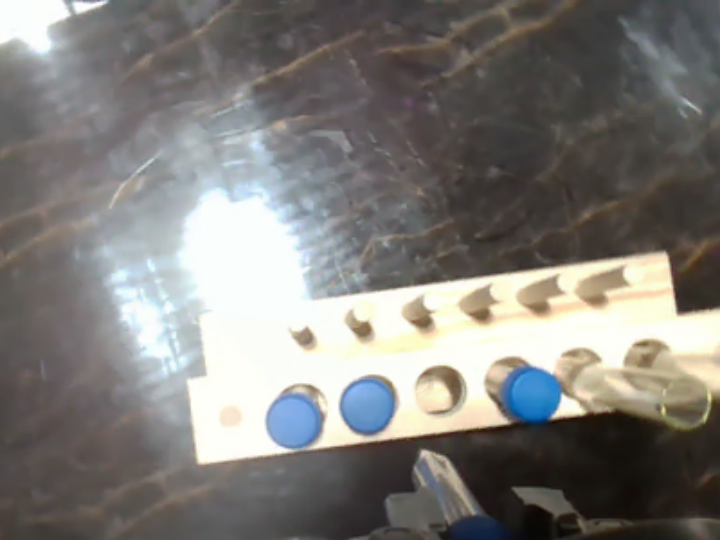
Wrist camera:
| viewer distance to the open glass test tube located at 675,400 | 26 cm |
